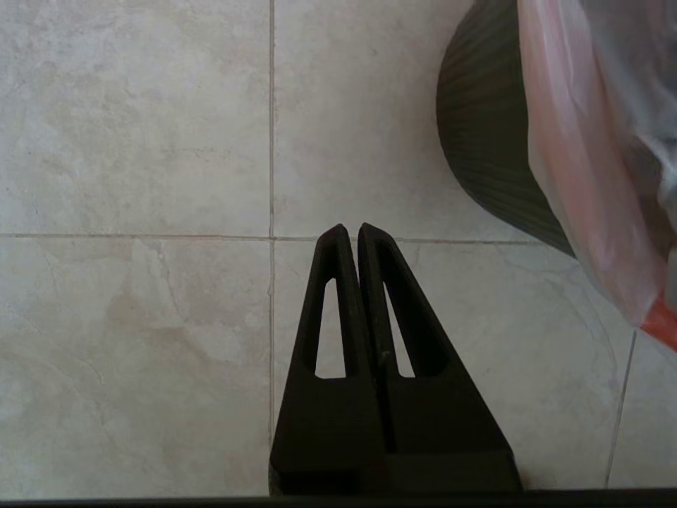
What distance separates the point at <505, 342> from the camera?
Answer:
~38.9 cm
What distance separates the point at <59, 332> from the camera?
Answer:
~36.4 cm
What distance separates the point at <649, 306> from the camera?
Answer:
~11.7 cm
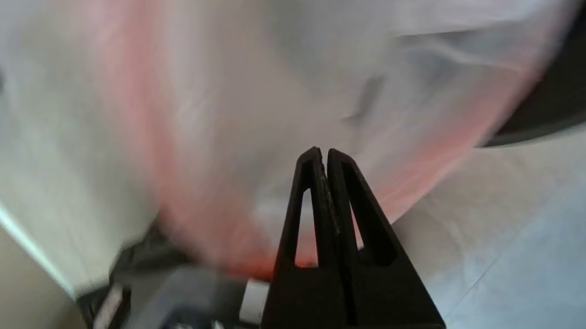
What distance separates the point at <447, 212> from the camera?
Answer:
~58.5 cm
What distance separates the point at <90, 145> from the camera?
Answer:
~62.9 cm
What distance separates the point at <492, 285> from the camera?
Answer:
~68.6 cm
